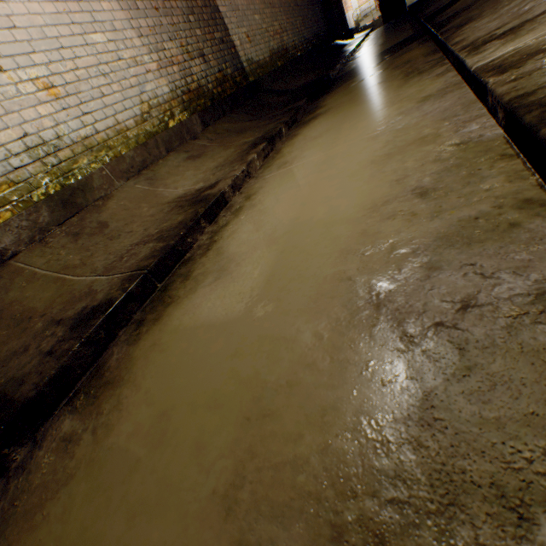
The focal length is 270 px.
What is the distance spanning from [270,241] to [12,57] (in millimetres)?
2974

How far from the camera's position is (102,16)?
3.10 m

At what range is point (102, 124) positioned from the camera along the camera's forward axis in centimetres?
293

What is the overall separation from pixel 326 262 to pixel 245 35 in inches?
276

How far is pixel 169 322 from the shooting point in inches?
47.5

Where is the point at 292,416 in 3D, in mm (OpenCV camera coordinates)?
(43, 324, 615)

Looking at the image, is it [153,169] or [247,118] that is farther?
[247,118]

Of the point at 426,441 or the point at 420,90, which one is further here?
the point at 420,90

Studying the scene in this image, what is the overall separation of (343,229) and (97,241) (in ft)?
6.44

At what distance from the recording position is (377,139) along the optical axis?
170cm

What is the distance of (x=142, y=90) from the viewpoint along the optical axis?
11.2 ft

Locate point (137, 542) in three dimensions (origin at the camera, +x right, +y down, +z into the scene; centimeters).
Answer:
(-28, 56, 57)

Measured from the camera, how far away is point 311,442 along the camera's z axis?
1.82 ft

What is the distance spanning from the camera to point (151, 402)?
0.87 metres

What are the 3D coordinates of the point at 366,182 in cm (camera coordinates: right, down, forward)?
(45, -43, 132)

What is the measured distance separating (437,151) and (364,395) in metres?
1.17

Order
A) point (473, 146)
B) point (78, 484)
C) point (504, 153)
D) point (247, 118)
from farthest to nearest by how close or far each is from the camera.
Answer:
point (247, 118), point (473, 146), point (504, 153), point (78, 484)

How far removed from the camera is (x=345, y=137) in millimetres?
2045

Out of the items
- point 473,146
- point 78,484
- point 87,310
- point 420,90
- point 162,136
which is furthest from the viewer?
point 162,136

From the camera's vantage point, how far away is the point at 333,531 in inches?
17.3

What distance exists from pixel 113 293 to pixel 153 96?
128 inches

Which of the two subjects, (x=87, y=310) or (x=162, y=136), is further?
(x=162, y=136)

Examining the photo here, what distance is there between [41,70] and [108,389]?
313 centimetres
